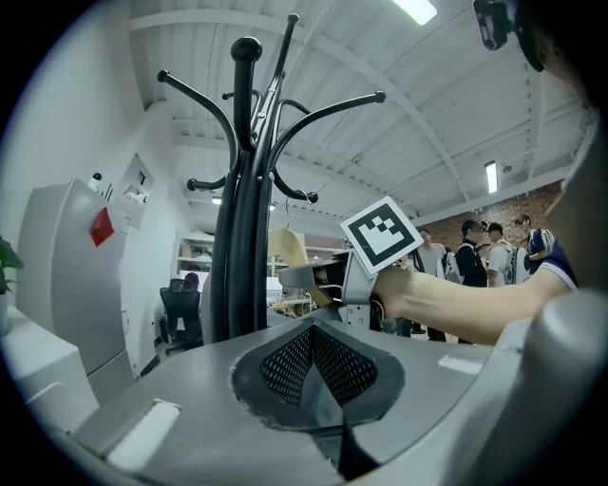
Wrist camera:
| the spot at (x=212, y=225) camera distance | 11.2 feet |
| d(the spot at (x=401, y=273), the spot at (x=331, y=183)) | 9.0 feet |
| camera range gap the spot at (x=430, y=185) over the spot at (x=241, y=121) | 7.1 feet |
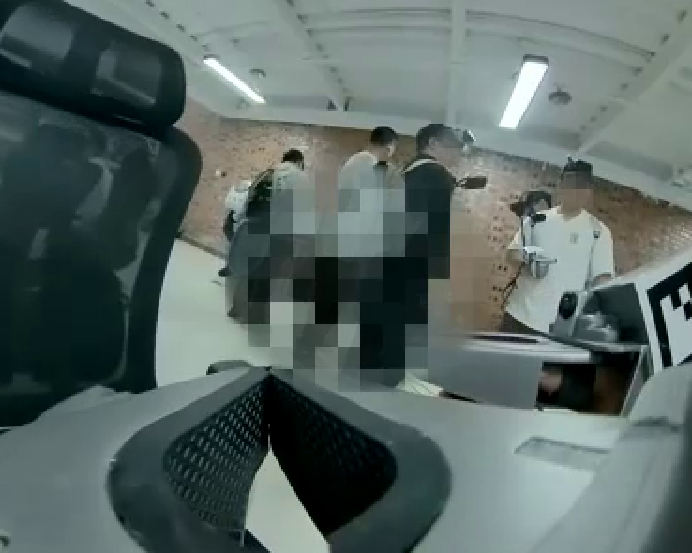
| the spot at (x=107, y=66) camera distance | 0.8 feet |
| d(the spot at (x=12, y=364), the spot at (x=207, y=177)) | 15.6 feet |
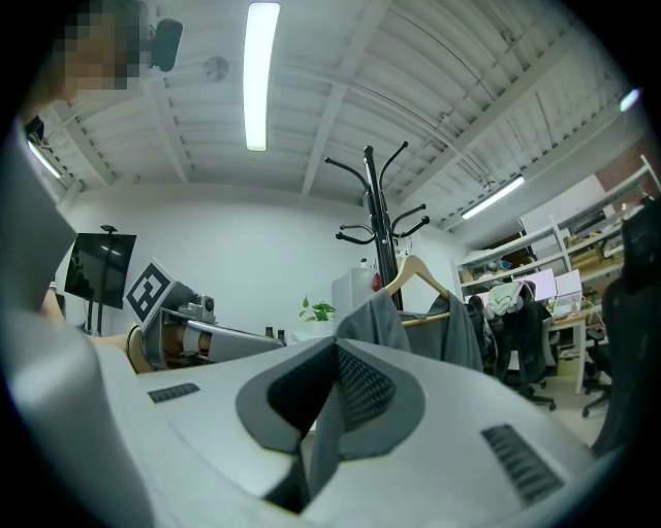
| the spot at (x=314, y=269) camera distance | 5.8 feet |
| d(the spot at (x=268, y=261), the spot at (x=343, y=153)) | 5.1 feet |
